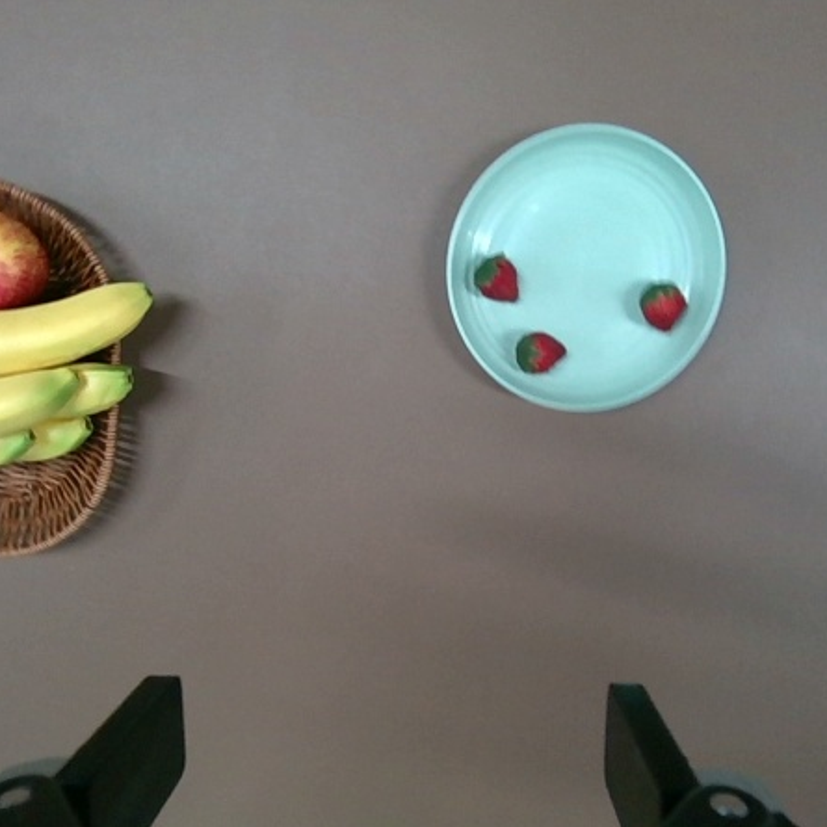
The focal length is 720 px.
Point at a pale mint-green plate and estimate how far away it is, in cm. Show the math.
Pixel: (593, 194)
Endpoints: (586, 123), (586, 411)
Span in the image = 411 - 123 = 288 px
Real span ≈ 20.1 cm
Depth = focal length * real span / span in the image = 720 * 20.1 / 288 = 50.3 cm
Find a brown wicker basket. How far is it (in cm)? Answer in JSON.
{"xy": [8, 523], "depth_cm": 56.2}
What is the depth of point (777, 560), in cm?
58.7
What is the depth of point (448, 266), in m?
0.51
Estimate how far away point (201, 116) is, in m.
0.51
